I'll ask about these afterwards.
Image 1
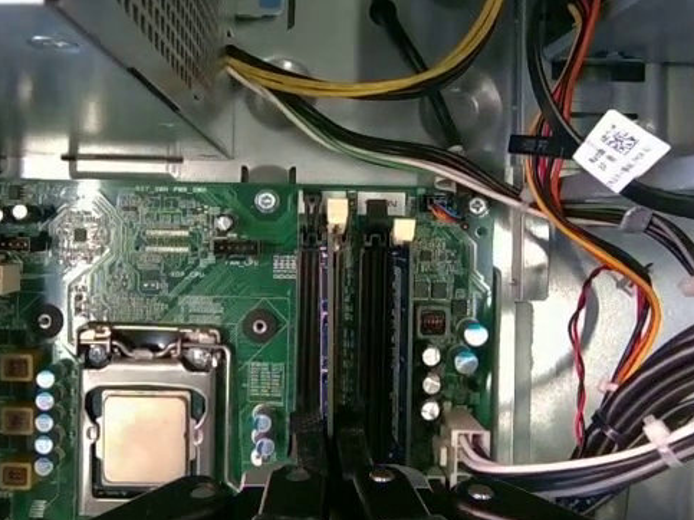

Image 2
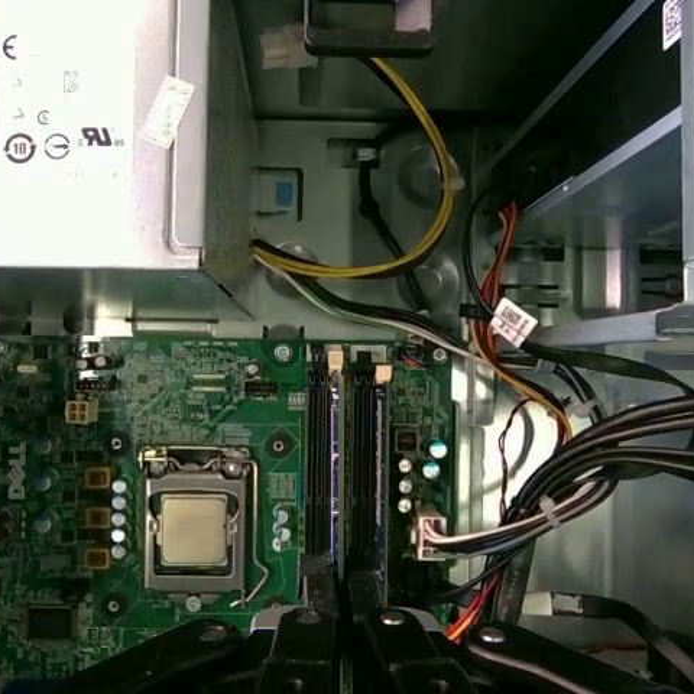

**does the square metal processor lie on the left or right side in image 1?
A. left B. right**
A. left

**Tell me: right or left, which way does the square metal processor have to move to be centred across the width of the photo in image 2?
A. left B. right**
B. right

